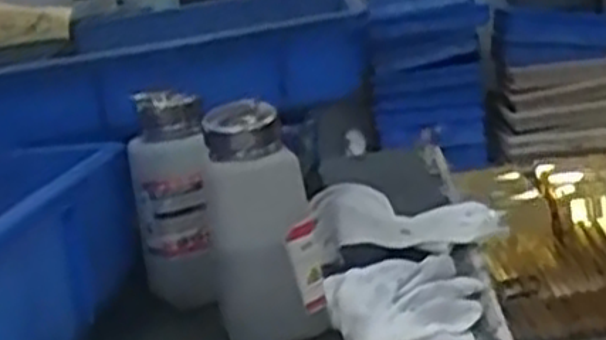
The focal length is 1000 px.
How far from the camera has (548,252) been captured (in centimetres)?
237.8

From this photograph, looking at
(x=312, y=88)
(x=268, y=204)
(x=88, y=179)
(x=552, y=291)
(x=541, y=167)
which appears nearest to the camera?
(x=268, y=204)

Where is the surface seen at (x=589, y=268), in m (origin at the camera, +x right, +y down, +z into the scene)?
(0.670, 0.230, 2.298)

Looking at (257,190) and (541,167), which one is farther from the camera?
(541,167)

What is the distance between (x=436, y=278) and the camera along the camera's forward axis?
561mm

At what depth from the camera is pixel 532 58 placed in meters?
2.850

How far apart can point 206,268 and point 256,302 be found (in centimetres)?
8.1

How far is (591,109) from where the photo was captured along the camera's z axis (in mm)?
2797

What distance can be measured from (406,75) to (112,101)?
83.33 inches

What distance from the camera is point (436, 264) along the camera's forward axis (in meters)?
0.568

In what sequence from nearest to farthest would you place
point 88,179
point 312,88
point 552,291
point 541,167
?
point 88,179
point 312,88
point 552,291
point 541,167

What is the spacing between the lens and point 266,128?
0.506 meters

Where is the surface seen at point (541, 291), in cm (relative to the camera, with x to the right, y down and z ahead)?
(55.8, 28.4, 230.5)

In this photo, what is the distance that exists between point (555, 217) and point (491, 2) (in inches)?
27.97

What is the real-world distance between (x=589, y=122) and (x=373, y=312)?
2421 millimetres

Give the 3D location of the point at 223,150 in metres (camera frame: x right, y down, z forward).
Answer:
(-0.040, -0.010, 0.507)

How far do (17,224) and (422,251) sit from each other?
0.842ft

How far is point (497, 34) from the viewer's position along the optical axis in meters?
2.909

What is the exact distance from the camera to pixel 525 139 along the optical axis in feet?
8.987

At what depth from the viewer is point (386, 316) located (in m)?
0.505

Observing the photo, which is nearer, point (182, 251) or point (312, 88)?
point (182, 251)

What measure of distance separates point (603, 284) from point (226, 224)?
1.896 metres

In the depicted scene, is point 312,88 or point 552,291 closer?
point 312,88
